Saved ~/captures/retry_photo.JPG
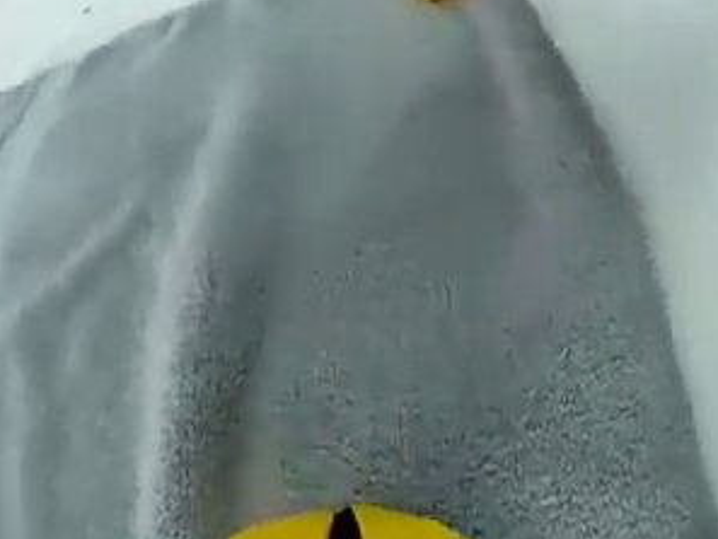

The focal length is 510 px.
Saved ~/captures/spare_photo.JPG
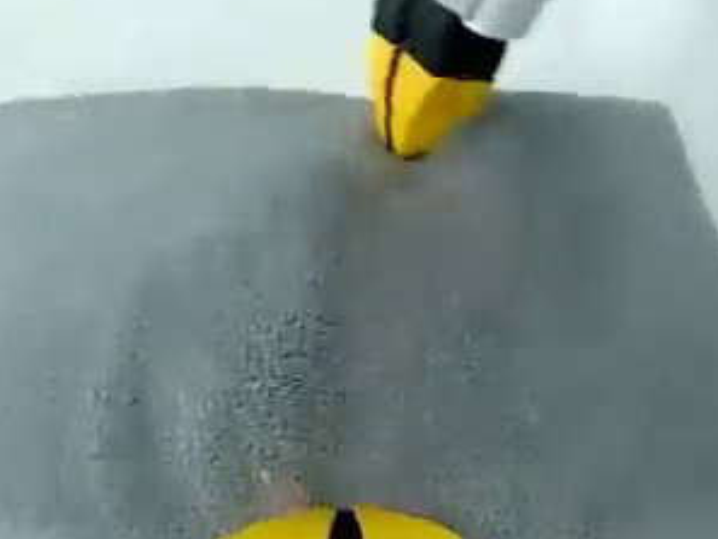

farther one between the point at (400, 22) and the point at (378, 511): the point at (400, 22)
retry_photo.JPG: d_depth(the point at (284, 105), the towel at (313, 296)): 46 millimetres
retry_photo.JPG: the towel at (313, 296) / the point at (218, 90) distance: 117 millimetres
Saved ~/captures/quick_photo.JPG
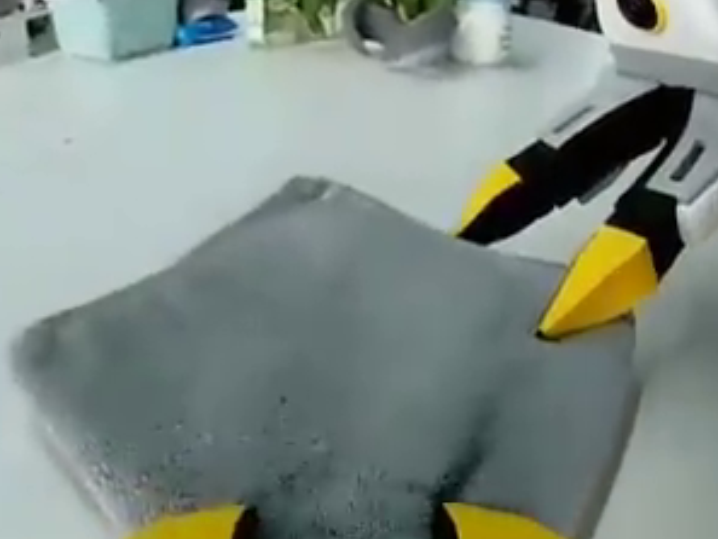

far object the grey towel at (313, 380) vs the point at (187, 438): the grey towel at (313, 380)
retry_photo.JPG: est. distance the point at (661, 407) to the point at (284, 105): 166 millimetres
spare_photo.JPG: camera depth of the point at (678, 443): 137 millimetres
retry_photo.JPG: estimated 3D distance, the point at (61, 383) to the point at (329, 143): 124 millimetres
